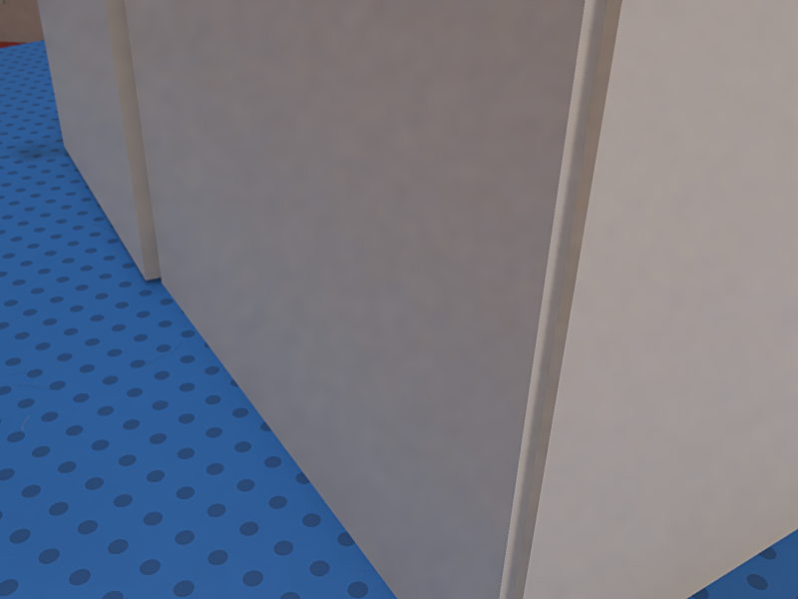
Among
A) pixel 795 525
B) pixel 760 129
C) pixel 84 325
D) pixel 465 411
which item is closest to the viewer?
pixel 760 129

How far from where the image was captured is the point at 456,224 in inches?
7.49

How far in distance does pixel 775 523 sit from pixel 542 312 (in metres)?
0.186

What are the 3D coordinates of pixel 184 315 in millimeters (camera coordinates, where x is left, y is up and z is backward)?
(118, -9, -436)

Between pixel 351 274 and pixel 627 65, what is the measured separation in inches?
4.72

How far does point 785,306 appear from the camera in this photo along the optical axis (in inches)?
8.82

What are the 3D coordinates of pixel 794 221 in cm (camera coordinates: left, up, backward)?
(-10.2, 2.0, -20.5)

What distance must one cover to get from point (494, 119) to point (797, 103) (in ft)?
0.240

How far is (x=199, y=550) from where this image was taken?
295 mm

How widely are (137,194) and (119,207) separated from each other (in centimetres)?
5.6

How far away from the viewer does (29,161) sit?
0.629 metres

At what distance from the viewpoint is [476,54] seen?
0.552 ft

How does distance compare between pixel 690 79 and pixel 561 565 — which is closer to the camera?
pixel 690 79

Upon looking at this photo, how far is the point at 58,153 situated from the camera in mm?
646

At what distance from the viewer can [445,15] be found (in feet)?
0.571

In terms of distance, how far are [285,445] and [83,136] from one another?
1.045ft

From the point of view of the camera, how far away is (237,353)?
37.1 cm

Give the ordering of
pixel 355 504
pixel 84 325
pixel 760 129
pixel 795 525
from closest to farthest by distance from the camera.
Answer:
1. pixel 760 129
2. pixel 355 504
3. pixel 795 525
4. pixel 84 325

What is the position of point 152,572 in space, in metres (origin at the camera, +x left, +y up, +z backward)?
(0.089, -0.098, -0.285)

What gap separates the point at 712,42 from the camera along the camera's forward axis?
0.515 feet

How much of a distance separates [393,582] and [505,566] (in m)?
0.079

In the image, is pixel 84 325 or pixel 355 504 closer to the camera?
pixel 355 504

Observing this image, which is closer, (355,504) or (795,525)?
(355,504)
